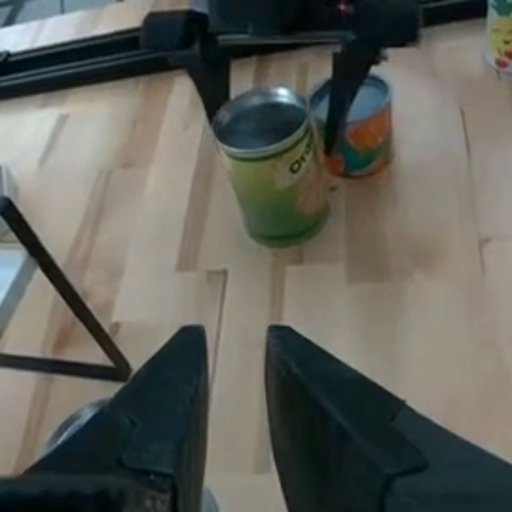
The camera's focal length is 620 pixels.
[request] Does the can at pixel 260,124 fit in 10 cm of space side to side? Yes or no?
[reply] Yes.
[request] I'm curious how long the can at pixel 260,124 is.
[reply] I make the can at pixel 260,124 about 11.7 cm.
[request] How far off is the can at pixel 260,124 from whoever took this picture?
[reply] Around 41.6 cm.
